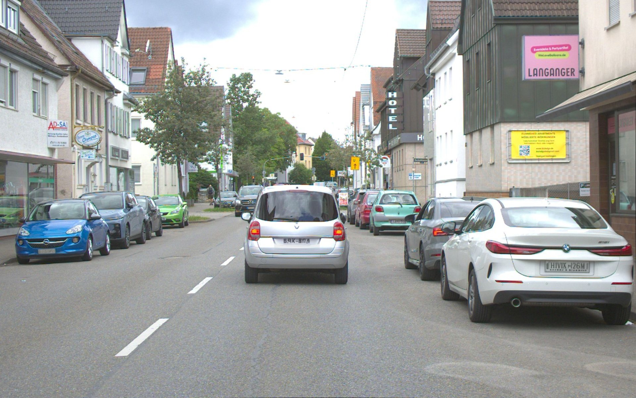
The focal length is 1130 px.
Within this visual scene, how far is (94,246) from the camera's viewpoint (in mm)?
26095

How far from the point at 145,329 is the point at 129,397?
4.16 m

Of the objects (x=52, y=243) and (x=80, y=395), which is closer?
(x=80, y=395)

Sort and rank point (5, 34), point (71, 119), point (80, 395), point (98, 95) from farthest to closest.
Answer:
point (98, 95)
point (71, 119)
point (5, 34)
point (80, 395)

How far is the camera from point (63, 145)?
136 feet

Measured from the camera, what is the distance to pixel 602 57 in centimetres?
2480

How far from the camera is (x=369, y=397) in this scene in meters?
8.46

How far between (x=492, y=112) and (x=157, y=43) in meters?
40.2

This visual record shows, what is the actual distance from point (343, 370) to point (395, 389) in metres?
0.90

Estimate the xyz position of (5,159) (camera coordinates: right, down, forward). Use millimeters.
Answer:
(-9443, -1079, 34537)

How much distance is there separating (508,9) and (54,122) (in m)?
16.4

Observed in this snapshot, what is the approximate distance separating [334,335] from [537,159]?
1046 inches

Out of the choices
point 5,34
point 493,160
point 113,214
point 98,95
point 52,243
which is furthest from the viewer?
point 98,95

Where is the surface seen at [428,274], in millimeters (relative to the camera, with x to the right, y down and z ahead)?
(1884, 1316, 18941)

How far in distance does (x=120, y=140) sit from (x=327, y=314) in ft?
139

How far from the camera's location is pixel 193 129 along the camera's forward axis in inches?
2183

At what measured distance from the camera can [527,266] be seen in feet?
39.8

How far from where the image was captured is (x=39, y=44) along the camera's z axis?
40.5 m

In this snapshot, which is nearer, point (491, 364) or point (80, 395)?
point (80, 395)

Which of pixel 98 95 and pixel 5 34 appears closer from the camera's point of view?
pixel 5 34

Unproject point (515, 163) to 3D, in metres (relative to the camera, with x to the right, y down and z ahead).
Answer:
(6.57, -1.03, 37.35)

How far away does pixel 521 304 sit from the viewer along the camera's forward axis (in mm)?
12300

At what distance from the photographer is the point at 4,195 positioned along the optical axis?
34.8m
